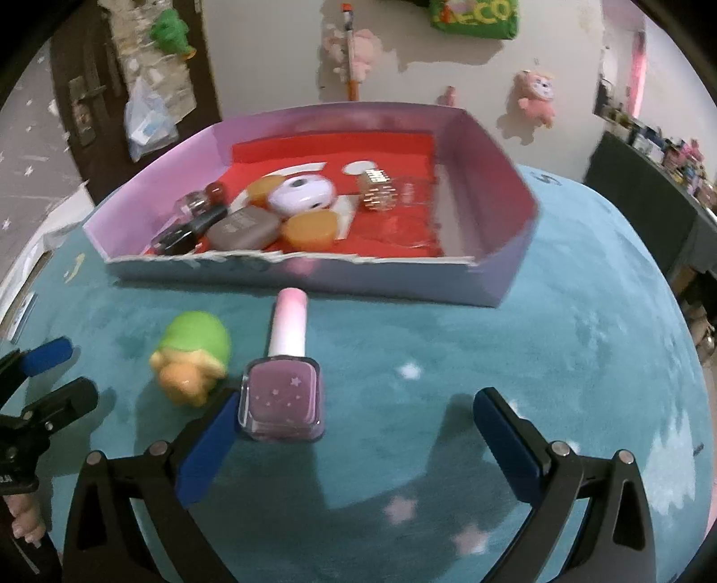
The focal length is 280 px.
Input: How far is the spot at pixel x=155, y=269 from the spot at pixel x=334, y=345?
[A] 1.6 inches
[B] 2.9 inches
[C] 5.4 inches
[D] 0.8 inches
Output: C
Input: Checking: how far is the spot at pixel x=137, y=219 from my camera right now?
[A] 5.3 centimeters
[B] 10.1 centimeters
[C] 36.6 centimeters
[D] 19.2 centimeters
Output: D
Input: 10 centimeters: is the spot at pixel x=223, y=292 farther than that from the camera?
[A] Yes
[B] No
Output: A
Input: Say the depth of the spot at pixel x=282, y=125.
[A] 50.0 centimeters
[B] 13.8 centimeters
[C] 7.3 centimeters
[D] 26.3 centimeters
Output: D
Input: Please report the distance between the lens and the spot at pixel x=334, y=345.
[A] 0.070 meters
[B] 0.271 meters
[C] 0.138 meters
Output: C
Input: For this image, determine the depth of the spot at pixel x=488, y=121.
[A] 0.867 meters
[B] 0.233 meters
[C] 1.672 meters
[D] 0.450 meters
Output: A
